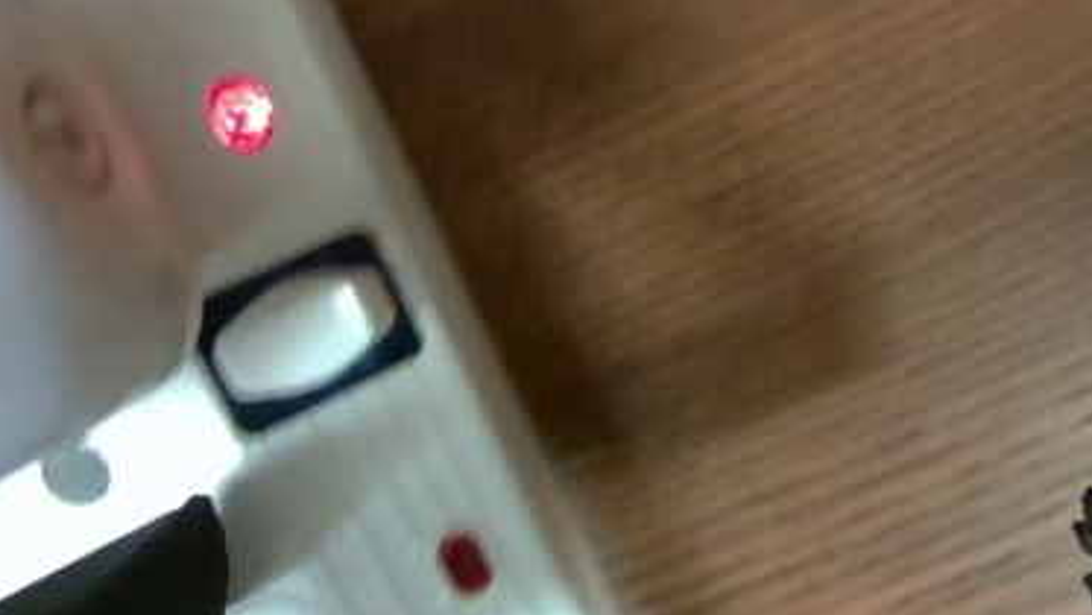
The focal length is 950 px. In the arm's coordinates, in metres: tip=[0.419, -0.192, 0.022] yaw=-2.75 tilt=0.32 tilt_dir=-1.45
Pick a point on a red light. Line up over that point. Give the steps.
Red light: pixel (241, 109)
Spot straight below the gripper: (663, 446)
Offset right in the picture ≈ -0.044 m
Offset up in the picture ≈ 0.044 m
Picture right, in the arm's axes = (cos(yaw), sin(yaw)) = (cos(-2.75), sin(-2.75)) = (-0.924, -0.382)
Picture up, in the arm's axes = (-sin(yaw), cos(yaw)) = (0.382, -0.924)
Move = offset right × picture right + offset up × picture up = -0.044 × (-0.924, -0.382) + 0.044 × (0.382, -0.924) = (0.057, -0.024) m
New position = tip + move = (0.419, -0.192) + (0.057, -0.024) = (0.476, -0.216) m
Distance to move = √(0.057² + (-0.024)²) = 0.062 m
Lined up before moving (within 0.02 m)? 0.062 ≥ 0.02, so no
